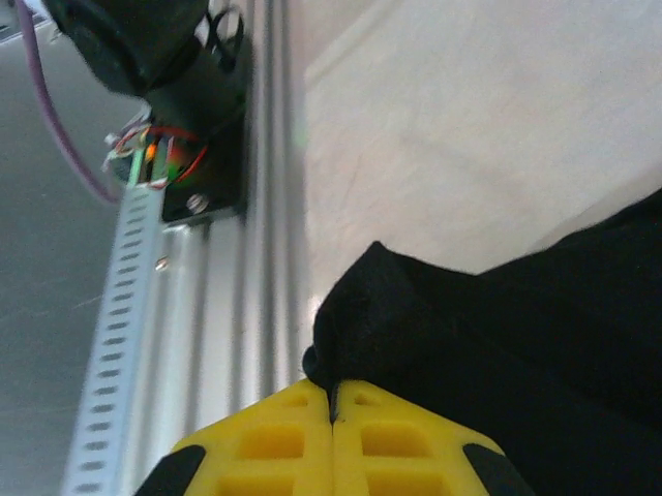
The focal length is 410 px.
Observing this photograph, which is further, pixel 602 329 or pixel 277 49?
pixel 277 49

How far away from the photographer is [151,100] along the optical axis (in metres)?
0.283

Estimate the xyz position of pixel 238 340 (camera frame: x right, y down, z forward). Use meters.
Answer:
(-0.053, 0.055, 0.246)

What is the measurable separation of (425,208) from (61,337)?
27.8 cm

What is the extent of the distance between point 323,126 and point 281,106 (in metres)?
0.051

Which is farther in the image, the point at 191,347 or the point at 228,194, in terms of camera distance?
the point at 228,194

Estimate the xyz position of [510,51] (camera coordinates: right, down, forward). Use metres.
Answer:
(0.126, -0.135, 0.275)

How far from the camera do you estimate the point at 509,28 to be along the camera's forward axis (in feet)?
0.931

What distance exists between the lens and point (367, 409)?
0.075m

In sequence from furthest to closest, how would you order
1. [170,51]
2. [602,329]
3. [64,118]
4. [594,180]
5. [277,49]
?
1. [64,118]
2. [277,49]
3. [170,51]
4. [594,180]
5. [602,329]

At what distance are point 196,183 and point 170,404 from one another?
6.16 inches

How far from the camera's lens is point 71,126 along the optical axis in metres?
0.418

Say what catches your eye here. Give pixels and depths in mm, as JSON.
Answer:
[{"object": "black cloth", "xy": [516, 341], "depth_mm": 168}]

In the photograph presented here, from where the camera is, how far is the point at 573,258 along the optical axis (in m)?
0.190

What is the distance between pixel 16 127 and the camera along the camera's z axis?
453 millimetres

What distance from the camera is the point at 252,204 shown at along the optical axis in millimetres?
290

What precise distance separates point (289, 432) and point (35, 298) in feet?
1.129

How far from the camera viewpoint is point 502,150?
0.244 meters
